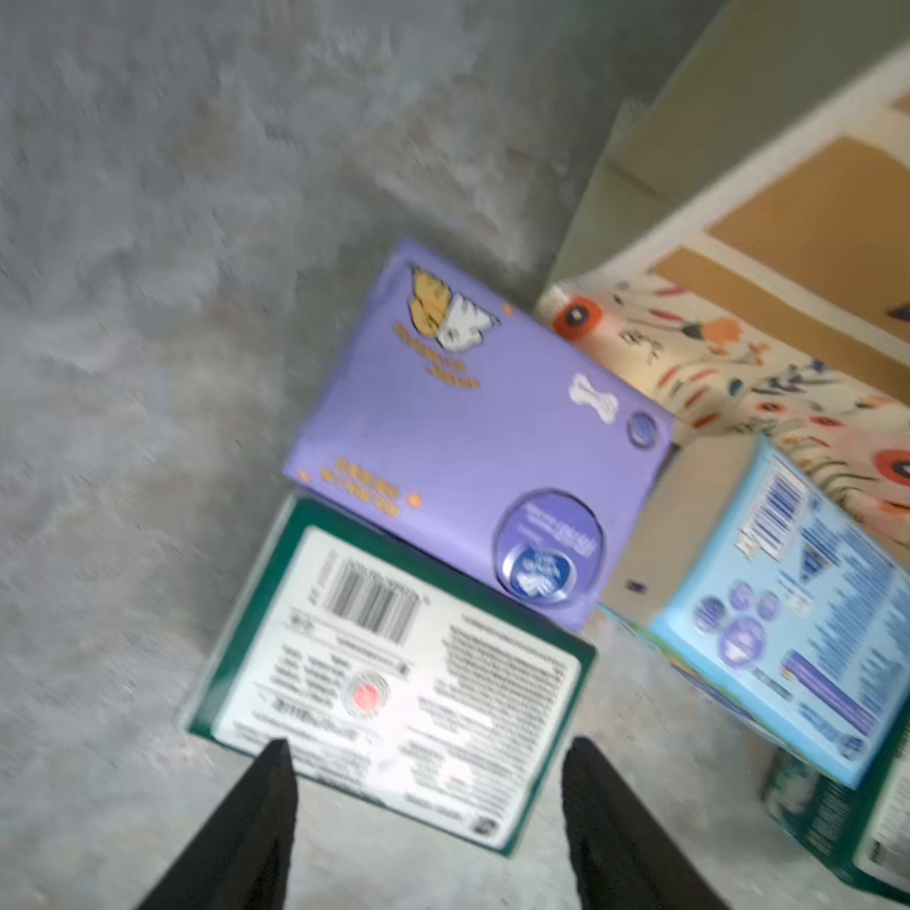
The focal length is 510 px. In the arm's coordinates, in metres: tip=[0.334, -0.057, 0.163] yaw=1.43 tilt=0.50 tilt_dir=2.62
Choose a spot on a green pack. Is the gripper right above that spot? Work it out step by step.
Green pack: at (380, 661)
Where the gripper would land: (377, 607)
Gap right in the image ≈ 0.001 m
Gap up in the image ≈ -0.018 m
Image right, in the arm's axes = (cos(yaw), sin(yaw)) = (cos(1.43), sin(1.43)) = (0.140, 0.990)
Image up, in the arm's axes = (-sin(yaw), cos(yaw)) = (-0.990, 0.140)
Move = gap right · image right + gap up · image up = 0.001 · (0.140, 0.990) + (-0.018) · (-0.990, 0.140) = (0.018, -0.002) m
New position = tip + move = (0.334, -0.057) + (0.018, -0.002) = (0.352, -0.059) m
Distance to move = √(0.018² + (-0.002)²) = 0.018 m
Lined up (within 0.02 m)? 0.018 < 0.02, so yes
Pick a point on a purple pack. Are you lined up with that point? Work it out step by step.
Purple pack: at (471, 434)
Where the gripper would land: (377, 607)
Gap right in the image ≈ 0.036 m
Gap up in the image ≈ 0.061 m
Image right, in the arm's axes = (cos(yaw), sin(yaw)) = (cos(1.43), sin(1.43)) = (0.140, 0.990)
Image up, in the arm's axes = (-sin(yaw), cos(yaw)) = (-0.990, 0.140)
Move = gap right · image right + gap up · image up = 0.036 · (0.140, 0.990) + 0.061 · (-0.990, 0.140) = (-0.055, 0.044) m
New position = tip + move = (0.334, -0.057) + (-0.055, 0.044) = (0.279, -0.013) m
Distance to move = √((-0.055)² + 0.044²) = 0.070 m
Lined up (within 0.02 m)? 0.070 ≥ 0.02, so no
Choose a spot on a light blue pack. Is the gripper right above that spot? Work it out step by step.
Light blue pack: at (754, 582)
Where the gripper would land: (377, 607)
Gap right in the image ≈ 0.163 m
Gap up in the image ≈ 0.001 m
Image right, in the arm's axes = (cos(yaw), sin(yaw)) = (cos(1.43), sin(1.43)) = (0.140, 0.990)
Image up, in the arm's axes = (-sin(yaw), cos(yaw)) = (-0.990, 0.140)
Move = gap right · image right + gap up · image up = 0.163 · (0.140, 0.990) + 0.001 · (-0.990, 0.140) = (0.022, 0.162) m
New position = tip + move = (0.334, -0.057) + (0.022, 0.162) = (0.356, 0.105) m
Distance to move = √(0.022² + 0.162²) = 0.163 m
Lined up (within 0.02 m)? 0.163 ≥ 0.02, so no
